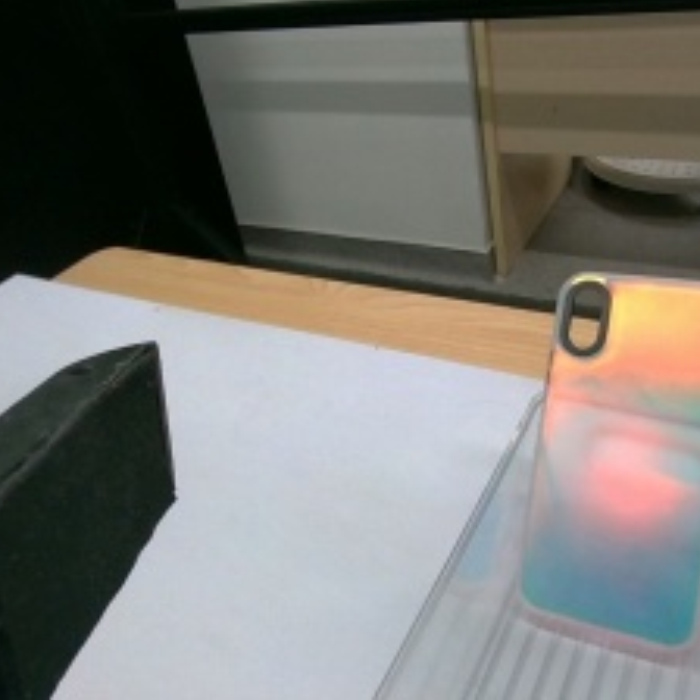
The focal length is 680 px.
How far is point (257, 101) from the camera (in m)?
1.689
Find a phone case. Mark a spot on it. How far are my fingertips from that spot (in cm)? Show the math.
Where the fingertips would meet: at (473, 362), depth ~ 11.2 cm
Phone case: at (639, 385), depth ~ 27.2 cm
Forward = object depth - fingertip depth = 27.2 - 11.2 = 16.0 cm
Right of the fingertips ~ 7.9 cm
Down from the fingertips ~ 1.9 cm
Straight-line distance = sqrt(forward**2 + right**2 + down**2) = sqrt(16.0**2 + 7.9**2 + 1.9**2) = 17.9 cm
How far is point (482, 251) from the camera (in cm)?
168.2
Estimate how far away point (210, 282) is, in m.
0.621
